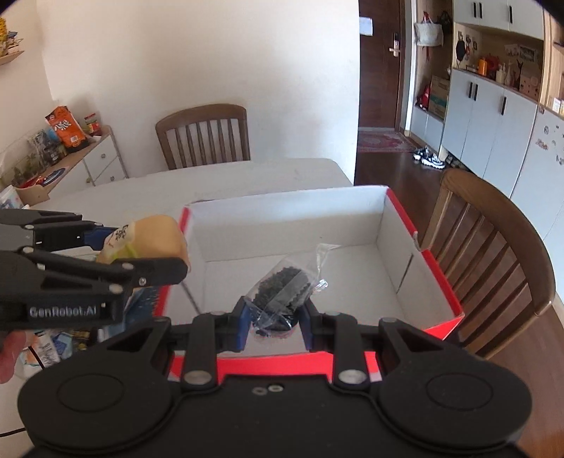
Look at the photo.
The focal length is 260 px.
Guess how far point (331, 114) is from the lens.
Answer: The camera is 1191 mm from point (331, 114).
Is it point (265, 96) or point (213, 254) that's closer to the camera?
Answer: Point (213, 254) is in front.
How far is it from point (210, 129) over to point (102, 149)?
Answer: Somewhere around 573 mm.
how far is point (331, 114) from point (265, 96) in real life
Answer: It's about 341 mm.
Depth to point (323, 88), please.
Answer: Looks like 1098 mm.
